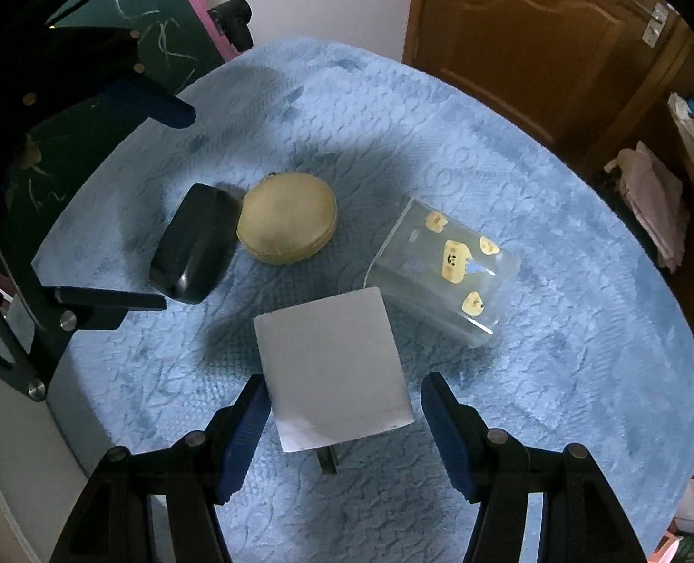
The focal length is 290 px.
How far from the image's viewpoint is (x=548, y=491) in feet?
0.168

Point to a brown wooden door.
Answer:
[533, 38]

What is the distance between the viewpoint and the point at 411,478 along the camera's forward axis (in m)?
0.109

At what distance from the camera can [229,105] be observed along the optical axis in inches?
7.53

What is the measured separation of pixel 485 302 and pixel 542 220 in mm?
92

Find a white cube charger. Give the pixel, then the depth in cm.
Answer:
(328, 361), 10.3 cm

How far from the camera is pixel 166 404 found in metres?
0.121

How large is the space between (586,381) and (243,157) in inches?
9.89

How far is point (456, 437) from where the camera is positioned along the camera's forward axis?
73 mm

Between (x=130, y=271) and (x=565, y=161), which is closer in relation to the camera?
(x=130, y=271)

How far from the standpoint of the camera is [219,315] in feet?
0.448

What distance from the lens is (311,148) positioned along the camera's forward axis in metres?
0.170

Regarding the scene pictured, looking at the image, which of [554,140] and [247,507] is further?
[554,140]

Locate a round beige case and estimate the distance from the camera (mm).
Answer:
(286,224), 136 mm

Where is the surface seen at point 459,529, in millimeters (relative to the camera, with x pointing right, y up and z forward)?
(56, -121, 98)

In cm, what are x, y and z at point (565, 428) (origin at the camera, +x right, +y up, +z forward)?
(12.0, -7.7, 11.1)

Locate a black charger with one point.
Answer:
(196, 248)

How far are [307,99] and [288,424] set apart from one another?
0.691ft

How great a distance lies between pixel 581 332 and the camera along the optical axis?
12.8 cm

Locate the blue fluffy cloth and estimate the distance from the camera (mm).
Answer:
[556, 300], 135 mm

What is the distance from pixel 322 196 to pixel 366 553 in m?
0.180

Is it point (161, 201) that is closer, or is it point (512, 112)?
point (161, 201)
